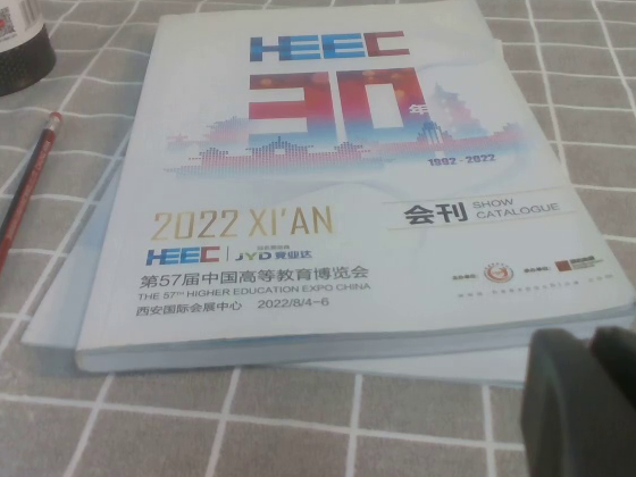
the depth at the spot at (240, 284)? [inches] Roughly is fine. Estimated at 11 in.
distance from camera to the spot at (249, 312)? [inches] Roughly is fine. Close to 11 in.
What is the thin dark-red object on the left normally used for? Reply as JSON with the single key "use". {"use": "writing or drawing"}
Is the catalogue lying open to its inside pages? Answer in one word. No
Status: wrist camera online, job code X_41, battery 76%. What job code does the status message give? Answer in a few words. Job code X_41
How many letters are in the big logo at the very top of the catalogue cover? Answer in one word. Four
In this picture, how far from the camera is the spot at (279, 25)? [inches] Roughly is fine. The depth is 18 in.
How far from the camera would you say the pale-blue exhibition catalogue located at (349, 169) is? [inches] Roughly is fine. Somewhere near 13 in.
